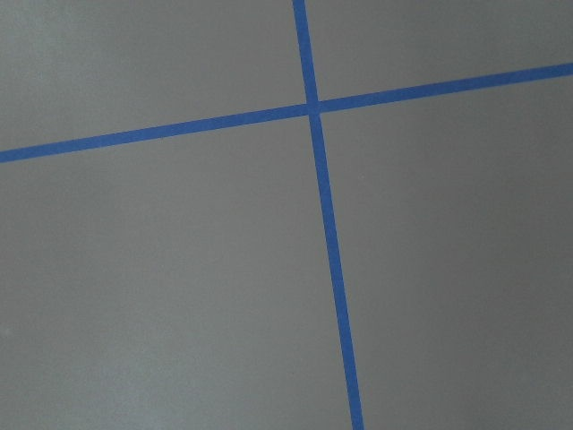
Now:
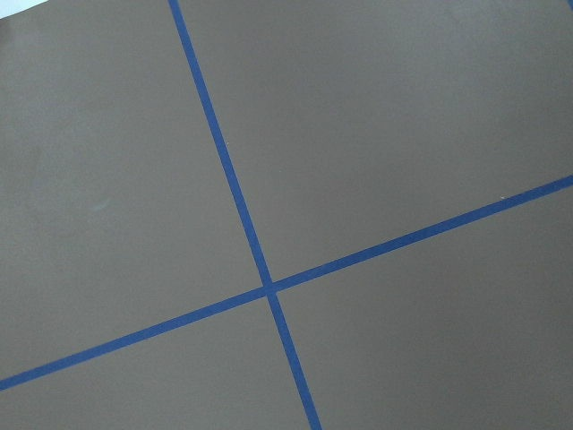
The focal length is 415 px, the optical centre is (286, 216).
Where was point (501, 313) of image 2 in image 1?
[566, 185]
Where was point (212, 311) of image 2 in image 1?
[244, 120]
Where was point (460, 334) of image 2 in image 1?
[514, 198]
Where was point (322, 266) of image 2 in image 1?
[380, 93]
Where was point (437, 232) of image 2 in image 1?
[522, 80]
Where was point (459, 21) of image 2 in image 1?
out of view
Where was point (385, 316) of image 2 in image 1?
[437, 163]
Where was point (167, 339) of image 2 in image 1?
[188, 142]
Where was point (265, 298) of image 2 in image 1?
[306, 118]
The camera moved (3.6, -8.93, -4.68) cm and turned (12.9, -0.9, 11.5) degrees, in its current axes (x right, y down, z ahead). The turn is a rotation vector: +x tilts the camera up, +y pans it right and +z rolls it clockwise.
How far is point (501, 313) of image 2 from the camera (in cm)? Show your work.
Same point in image 1: (566, 185)
Lens distortion: small
Without the rotation = (566, 185) rotated by (-12.9, 0.9, -11.5) degrees = (571, 222)
Parallax in y = 222 − 313 = -91 px
Pixels from centre = 222 − 216 = 6 px
Depth = (focal length × move down − pixels from centre × move ahead) / parallax = (415 × (-8.93) − 6 × (-4.68)) / (-91) = (-3705.95 − (-28.08)) / (-91) = -3677.87 / (-91) = 40.4 cm
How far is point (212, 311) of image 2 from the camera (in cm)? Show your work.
Same point in image 1: (244, 120)
Lens distortion: small
Without the rotation = (244, 120) rotated by (-12.9, 0.9, -11.5) degrees = (243, 224)
Parallax in y = 224 − 311 = -87 px
Pixels from centre = 224 − 216 = 8 px
Depth = (focal length × move down − pixels from centre × move ahead) / parallax = (415 × (-8.93) − 8 × (-4.68)) / (-87) = (-3705.95 − (-37.44)) / (-87) = -3668.51 / (-87) = 42.2 cm
